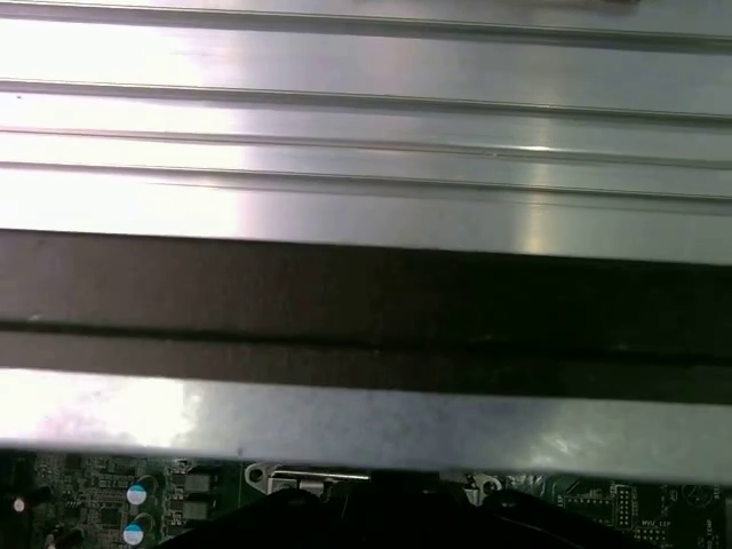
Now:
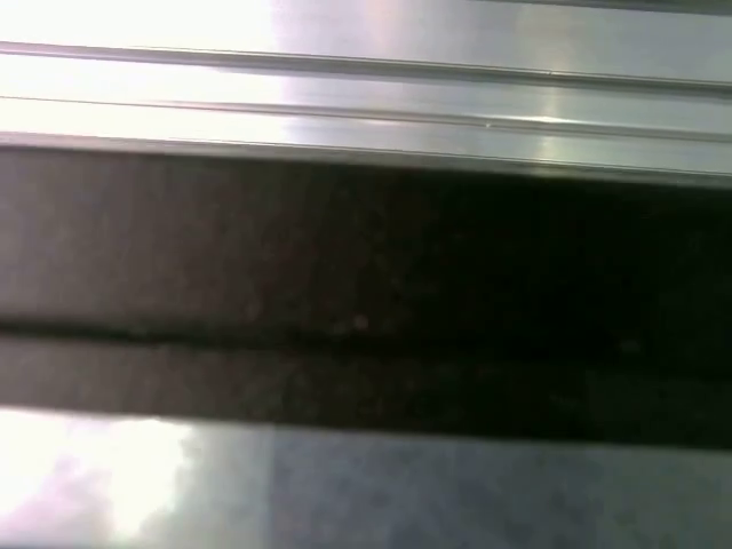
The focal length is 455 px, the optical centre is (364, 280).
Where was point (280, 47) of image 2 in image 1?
[292, 83]
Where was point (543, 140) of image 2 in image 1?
[546, 169]
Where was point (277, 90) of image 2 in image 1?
[288, 124]
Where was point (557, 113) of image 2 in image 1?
[560, 143]
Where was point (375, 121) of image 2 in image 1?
[384, 153]
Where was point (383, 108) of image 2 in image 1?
[391, 140]
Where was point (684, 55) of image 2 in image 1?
[680, 88]
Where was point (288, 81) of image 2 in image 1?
[299, 115]
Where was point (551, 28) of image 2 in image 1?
[552, 62]
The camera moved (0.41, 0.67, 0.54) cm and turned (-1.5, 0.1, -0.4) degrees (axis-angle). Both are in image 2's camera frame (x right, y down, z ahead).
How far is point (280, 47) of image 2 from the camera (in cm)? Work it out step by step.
Match in image 1: (292, 83)
Lens distortion: small
With the camera's turn undone = (292, 83) rotated by (1.5, -0.1, 0.4) degrees = (292, 68)
Shift in y = 68 − 47 = 21 px
Pixels from centre = 68 − 280 = -212 px
Depth = (focal length × move down − pixels from centre × move ahead) / shift = (455 × 0.67 − (-212) × 0.54) / 21 = (304.85 − (-114.48)) / 21 = 419.33 / 21 = 20.0 cm
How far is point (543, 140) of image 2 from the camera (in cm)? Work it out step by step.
Match in image 1: (546, 169)
Lens distortion: small
With the camera's turn undone = (546, 169) rotated by (1.5, -0.1, 0.4) degrees = (547, 158)
Shift in y = 158 − 140 = 18 px
Pixels from centre = 158 − 280 = -122 px
Depth = (focal length × move down − pixels from centre × move ahead) / shift = (455 × 0.67 − (-122) × 0.54) / 18 = (304.85 − (-65.88)) / 18 = 370.73 / 18 = 20.6 cm
